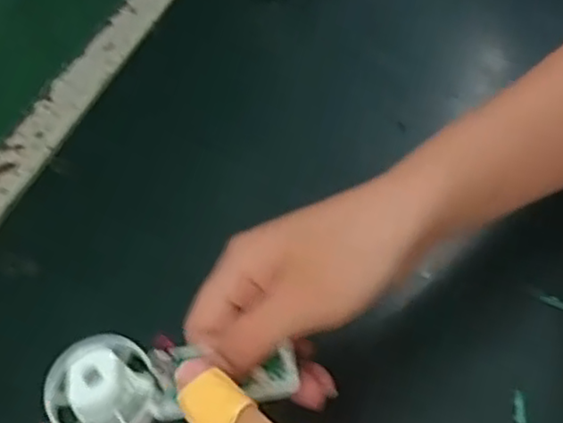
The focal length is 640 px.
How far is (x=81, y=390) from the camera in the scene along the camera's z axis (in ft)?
0.819

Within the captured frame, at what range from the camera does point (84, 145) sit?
1.546 feet

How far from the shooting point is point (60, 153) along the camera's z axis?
1.522 feet

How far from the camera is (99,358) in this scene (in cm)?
25.7

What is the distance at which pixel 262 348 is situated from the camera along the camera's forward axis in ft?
0.859

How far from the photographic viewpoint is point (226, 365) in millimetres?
261

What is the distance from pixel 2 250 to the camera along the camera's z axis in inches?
16.63

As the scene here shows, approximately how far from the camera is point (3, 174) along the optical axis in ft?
1.540

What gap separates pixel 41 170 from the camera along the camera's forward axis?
0.462 meters
